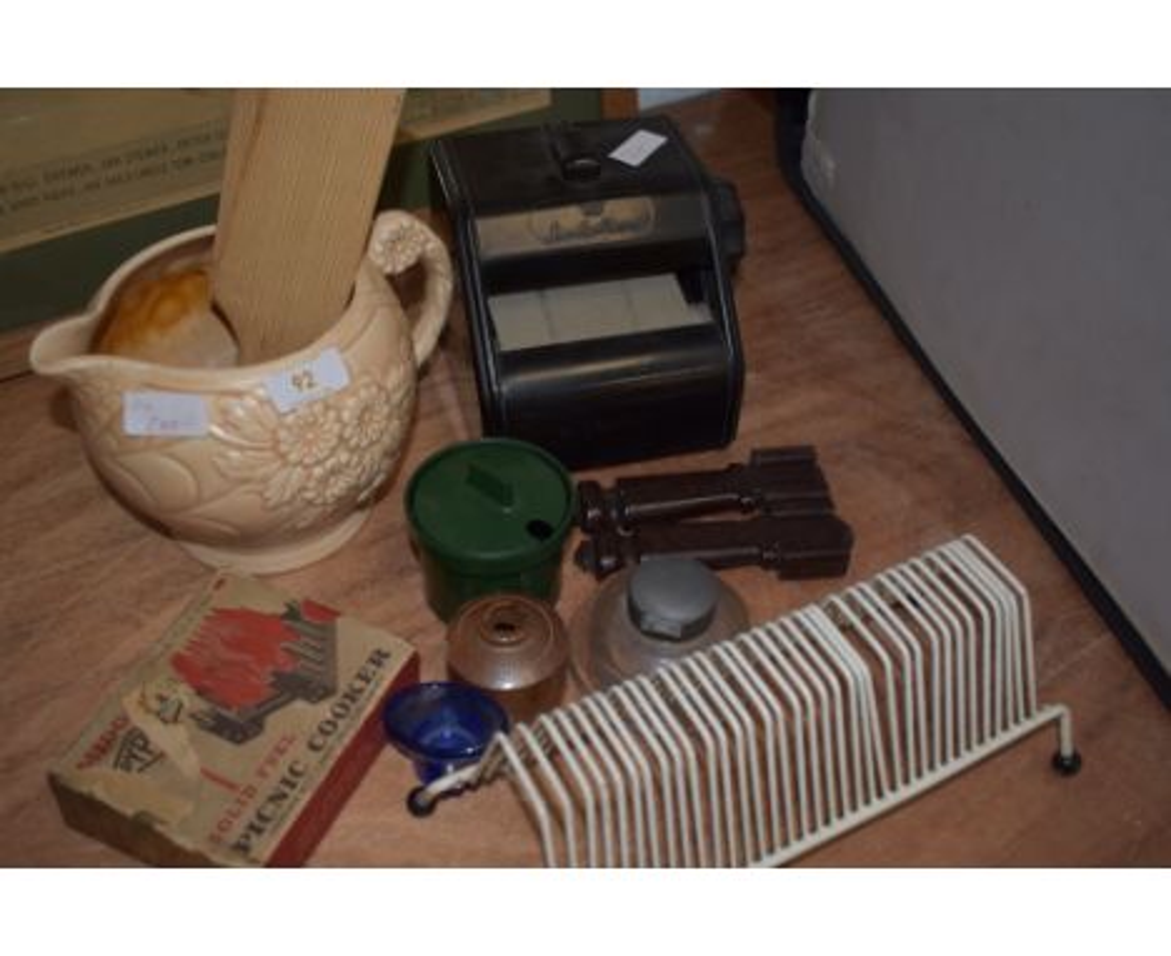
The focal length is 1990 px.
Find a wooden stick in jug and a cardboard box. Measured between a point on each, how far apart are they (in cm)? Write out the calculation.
Wooden stick in jug: at (296, 211), depth ≈ 100.0 cm
Cardboard box: at (236, 732), depth ≈ 97.0 cm
Difference in the image plane ≈ 25.9 cm
Depth difference = 100.0 − 97.0 = 3.0 cm
Distance = √(difference in the image plane² + depth difference²) = √(25.9² + 3.0²) = 26.1 cm
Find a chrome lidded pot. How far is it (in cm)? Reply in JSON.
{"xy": [651, 619], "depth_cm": 101.0}
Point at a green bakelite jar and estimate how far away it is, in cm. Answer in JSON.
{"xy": [489, 521], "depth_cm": 104.0}
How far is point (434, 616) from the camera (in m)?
1.077
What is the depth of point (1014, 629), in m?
1.007
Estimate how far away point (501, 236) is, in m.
1.098
